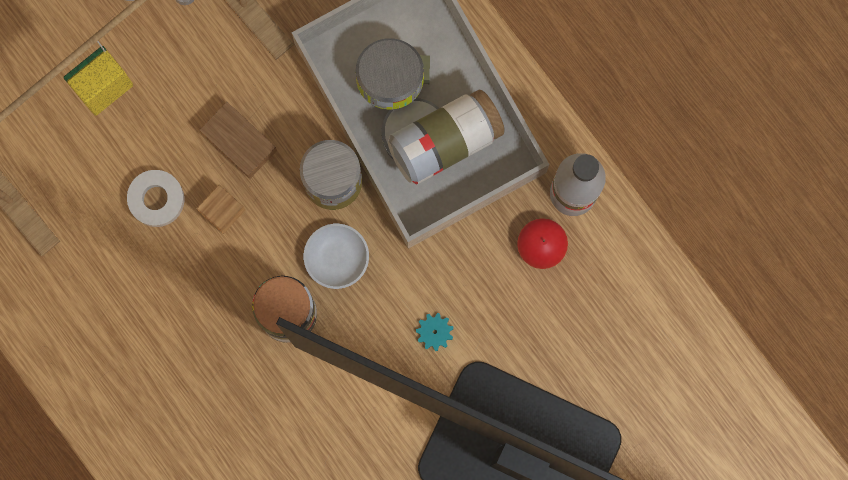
Can you estimate how long the block @ (238, 140) is? Roughly is fine. Answer: ~9 cm
I want to know how far the roll of tape @ (151, 182) is from the block @ (238, 140). Roughly is fine. Answer: ~12 cm
What would you say the width of the roll of tape is? Roughly is fine. Answer: ~7 cm
I need the width of the block @ (238, 140). Roughly is fine. Answer: ~5 cm
